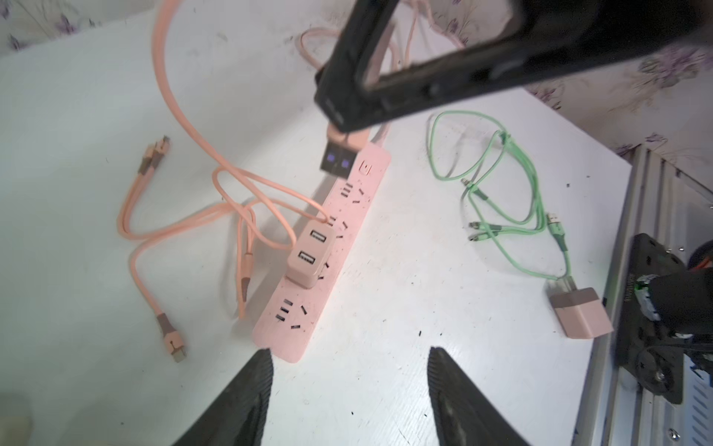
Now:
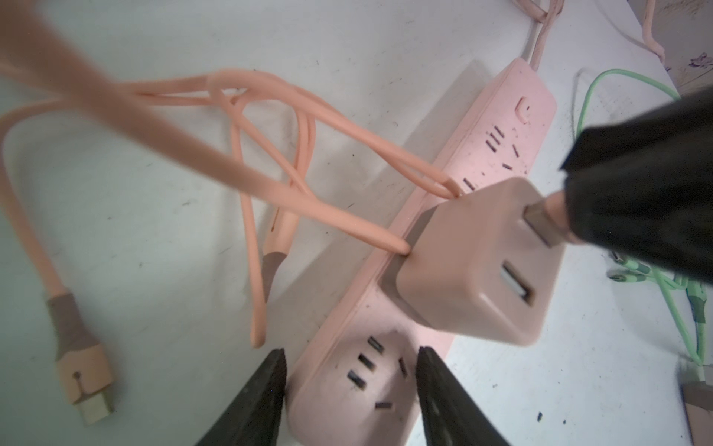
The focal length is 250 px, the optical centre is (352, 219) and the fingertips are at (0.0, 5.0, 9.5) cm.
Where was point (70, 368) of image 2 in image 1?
[168, 339]
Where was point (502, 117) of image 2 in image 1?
[351, 177]
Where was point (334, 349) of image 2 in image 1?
[268, 307]
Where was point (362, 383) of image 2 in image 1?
[283, 318]
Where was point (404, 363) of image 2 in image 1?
[304, 307]
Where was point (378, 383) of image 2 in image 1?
[291, 317]
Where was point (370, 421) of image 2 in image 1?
[289, 334]
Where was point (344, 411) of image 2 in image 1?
[275, 331]
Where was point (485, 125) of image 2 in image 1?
[339, 185]
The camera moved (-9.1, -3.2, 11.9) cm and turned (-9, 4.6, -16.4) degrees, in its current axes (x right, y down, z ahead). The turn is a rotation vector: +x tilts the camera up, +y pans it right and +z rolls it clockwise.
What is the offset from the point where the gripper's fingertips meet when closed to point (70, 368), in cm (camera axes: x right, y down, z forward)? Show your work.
Match in image 1: (168, 339)
Lens distortion: small
Without the rotation = (168, 339) rotated by (9, -4.6, 16.4) degrees = (123, 241)
Disparity in y = 241 - 368 = -127 px
Pixels from centre = 241 - 219 = 22 px
Depth = (focal length * move down - pixels from centre * move ahead) / disparity = (250 * (-3.2) - 22 * 11.9) / (-127) = (-800 - 261.8) / (-127) = -1061.8 / (-127) = 8.4 cm
Right of the camera: about -9.5 cm
Down from the camera: about 4.6 cm
Offset = (right, down, depth) - fingertips = (-9.5, 4.6, 8.4) - (0.0, 5.0, 9.5) = (-9.5, -0.4, -1.1) cm
Would closing now pinch that exact spot? no
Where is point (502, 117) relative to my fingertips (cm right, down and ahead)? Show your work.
Match in image 1: (351, 177)
Lens distortion: small
Without the rotation = (351, 177) rotated by (9, -4.6, 16.4) degrees = (349, 134)
Disparity in x = 349 - 502 = -153 px
Pixels from centre = 349 - 352 = -3 px
Depth = (focal length * move right - pixels from centre * move ahead) / disparity = (250 * (-9.1) - (-3) * 11.9) / (-153) = (-2275 - (-35.7)) / (-153) = -2239.3 / (-153) = 14.6 cm
Right of the camera: about 8.8 cm
Down from the camera: about -5.6 cm
Offset = (right, down, depth) - fingertips = (8.8, -5.6, 14.6) - (0.0, 5.0, 9.5) = (8.8, -10.6, 5.1) cm
Would closing now pinch that exact spot? no
